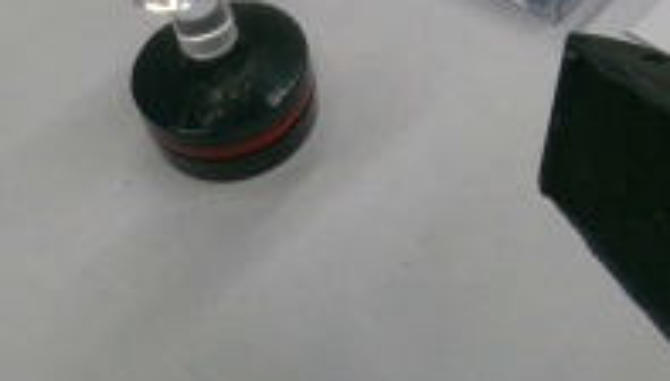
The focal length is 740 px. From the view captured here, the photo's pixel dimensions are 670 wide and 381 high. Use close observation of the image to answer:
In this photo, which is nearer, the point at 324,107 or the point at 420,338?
the point at 420,338

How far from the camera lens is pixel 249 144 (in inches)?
8.02

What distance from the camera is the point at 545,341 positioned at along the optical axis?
18.5 cm

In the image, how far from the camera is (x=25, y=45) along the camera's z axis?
10.09 inches

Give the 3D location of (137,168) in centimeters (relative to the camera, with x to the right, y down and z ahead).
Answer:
(-6.1, -0.7, 22.2)

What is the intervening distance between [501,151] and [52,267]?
13.1cm

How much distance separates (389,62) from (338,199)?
0.051 metres

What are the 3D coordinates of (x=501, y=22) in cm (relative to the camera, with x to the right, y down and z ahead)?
(5.1, -5.3, 23.7)

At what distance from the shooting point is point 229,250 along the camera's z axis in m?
0.204

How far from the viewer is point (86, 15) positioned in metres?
0.261

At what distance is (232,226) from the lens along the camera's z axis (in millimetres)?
208

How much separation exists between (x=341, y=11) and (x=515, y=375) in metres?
0.128

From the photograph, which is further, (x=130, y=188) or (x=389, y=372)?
(x=130, y=188)

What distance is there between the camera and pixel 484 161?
0.694ft

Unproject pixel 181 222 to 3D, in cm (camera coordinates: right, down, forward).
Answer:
(-4.4, 0.9, 21.0)

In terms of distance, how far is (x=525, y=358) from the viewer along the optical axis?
0.183 metres

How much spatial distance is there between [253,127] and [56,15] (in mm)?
115

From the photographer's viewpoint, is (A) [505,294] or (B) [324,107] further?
(B) [324,107]

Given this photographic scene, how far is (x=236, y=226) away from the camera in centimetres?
20.8

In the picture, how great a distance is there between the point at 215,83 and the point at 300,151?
0.034m

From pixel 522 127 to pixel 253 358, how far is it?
0.323ft
